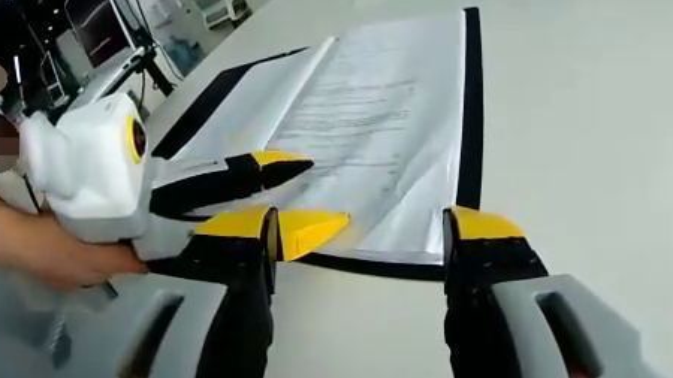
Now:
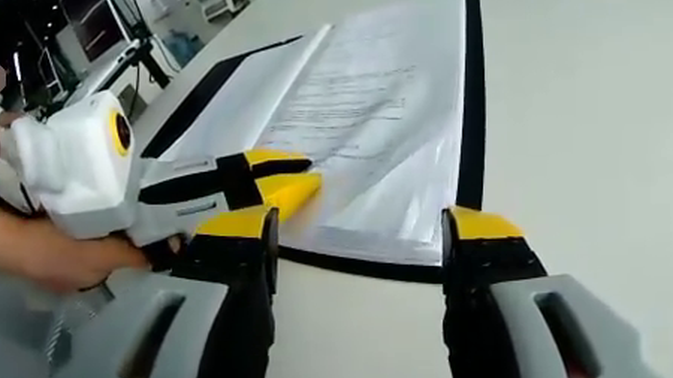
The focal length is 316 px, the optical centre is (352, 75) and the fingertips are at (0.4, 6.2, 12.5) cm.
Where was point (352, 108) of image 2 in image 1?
[356, 118]
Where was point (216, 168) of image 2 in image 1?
[226, 168]
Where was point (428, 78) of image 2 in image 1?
[430, 90]
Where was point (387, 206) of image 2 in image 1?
[391, 210]
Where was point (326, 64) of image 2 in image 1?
[331, 76]
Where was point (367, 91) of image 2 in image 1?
[370, 102]
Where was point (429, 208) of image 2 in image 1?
[432, 210]
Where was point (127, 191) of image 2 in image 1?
[140, 200]
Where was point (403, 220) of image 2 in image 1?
[406, 222]
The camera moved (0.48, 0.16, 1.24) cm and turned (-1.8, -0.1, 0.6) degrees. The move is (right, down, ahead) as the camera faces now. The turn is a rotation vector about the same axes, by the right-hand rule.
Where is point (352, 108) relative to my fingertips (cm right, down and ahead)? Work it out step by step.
In image 1: (356, 118)
Lens distortion: small
Corrected for the turn = (356, 118) rotated by (1.8, 0.1, -0.6) degrees = (357, 108)
Disparity in x = 357 - 352 = 5 px, too small to triangulate
Depth by eye: about 26.1 cm
Right of the camera = (x - centre x) * depth / focal length = (352 - 352) * 26.1 / 316 = 0.0 cm
Down from the camera = (y - centre y) * depth / focal length = (108 - 75) * 26.1 / 316 = 2.7 cm
Offset = (right, down, depth) - fingertips = (0.0, 2.7, 26.1) - (0.4, 6.2, 12.5) = (-0.4, -3.5, 13.6) cm
Between the fingers? no
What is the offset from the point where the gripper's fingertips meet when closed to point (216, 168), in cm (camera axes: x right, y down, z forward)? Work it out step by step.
In image 1: (226, 168)
Lens distortion: too large to triangulate
Depth by eye: about 20.0 cm
Right of the camera: about -9.5 cm
Down from the camera: about 6.5 cm
Offset = (right, down, depth) - fingertips = (-9.5, 6.5, 20.0) - (0.4, 6.2, 12.5) = (-9.9, 0.3, 7.5) cm
Between the fingers? no
